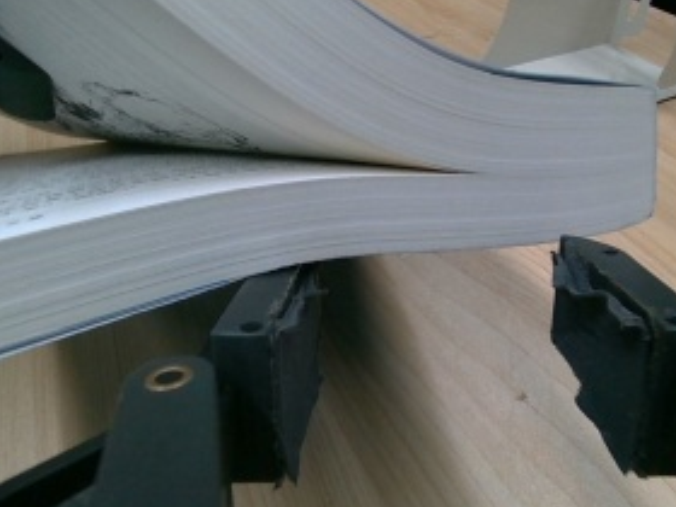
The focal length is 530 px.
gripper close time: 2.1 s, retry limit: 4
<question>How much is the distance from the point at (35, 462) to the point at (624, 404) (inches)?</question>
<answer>7.0</answer>
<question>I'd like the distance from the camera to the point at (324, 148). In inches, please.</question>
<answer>4.5</answer>
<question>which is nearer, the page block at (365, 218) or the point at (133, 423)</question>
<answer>point at (133, 423)</answer>
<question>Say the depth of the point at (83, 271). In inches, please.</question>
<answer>4.0</answer>
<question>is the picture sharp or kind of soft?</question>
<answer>a bit soft and grainy</answer>
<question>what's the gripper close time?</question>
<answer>2.1 s</answer>
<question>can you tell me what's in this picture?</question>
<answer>a thick book lies partly open above a light wooden surface, with black gripper fingers below it and a pale object in the background.</answer>
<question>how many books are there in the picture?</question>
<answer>there is one book.</answer>
